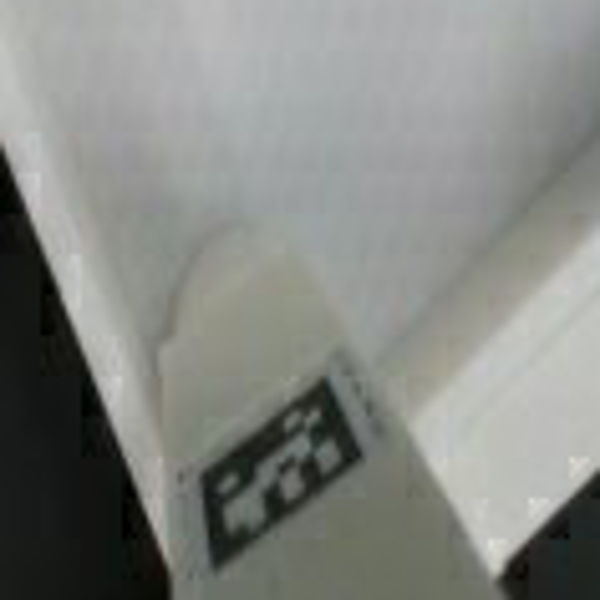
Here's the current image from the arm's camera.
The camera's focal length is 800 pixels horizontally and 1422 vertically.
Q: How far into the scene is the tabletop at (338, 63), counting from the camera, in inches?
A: 7.1 in
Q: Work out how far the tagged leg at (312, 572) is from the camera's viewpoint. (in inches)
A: 3.4 in
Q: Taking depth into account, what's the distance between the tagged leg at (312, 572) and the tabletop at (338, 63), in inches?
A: 4.1 in
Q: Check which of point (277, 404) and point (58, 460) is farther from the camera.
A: Point (58, 460)
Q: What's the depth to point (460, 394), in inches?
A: 6.7 in
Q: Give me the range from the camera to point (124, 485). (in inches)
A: 7.4 in
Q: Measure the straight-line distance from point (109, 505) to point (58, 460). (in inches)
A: 0.5 in
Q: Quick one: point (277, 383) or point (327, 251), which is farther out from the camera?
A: Point (327, 251)
